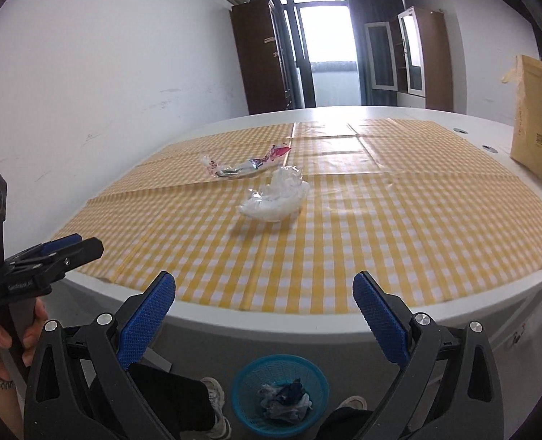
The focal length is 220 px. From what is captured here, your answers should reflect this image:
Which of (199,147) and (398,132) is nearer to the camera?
(398,132)

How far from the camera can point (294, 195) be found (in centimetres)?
27.0

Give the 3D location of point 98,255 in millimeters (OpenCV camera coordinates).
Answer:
(-141, 30, 140)

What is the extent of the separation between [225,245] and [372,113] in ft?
2.956

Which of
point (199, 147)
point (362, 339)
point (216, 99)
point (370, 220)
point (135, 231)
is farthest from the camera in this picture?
point (216, 99)

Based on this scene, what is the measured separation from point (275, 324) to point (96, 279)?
0.866ft

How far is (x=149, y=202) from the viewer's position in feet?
1.362

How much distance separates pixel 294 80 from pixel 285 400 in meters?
3.473

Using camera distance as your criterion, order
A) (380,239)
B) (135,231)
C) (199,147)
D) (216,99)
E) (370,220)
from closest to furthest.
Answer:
(380,239) → (370,220) → (135,231) → (199,147) → (216,99)

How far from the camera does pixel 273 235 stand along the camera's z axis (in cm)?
27.1

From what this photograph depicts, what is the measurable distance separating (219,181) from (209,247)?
18.7 centimetres

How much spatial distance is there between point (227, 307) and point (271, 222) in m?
0.134

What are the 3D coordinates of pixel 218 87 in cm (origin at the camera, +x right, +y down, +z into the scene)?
(-43.7, -111.0, 159.7)

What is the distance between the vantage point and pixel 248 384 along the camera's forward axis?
560 mm

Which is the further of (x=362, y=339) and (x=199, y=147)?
(x=199, y=147)

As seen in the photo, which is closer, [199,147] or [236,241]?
[236,241]

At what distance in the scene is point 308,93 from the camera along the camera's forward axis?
3022 millimetres

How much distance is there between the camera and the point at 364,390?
1.930 feet

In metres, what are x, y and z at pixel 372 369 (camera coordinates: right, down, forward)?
(0.398, 0.577, 0.653)

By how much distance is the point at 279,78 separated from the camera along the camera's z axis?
206.3 centimetres

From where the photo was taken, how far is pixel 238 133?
80.1cm

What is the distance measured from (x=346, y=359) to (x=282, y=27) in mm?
3533

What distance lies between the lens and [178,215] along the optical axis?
35.0 cm
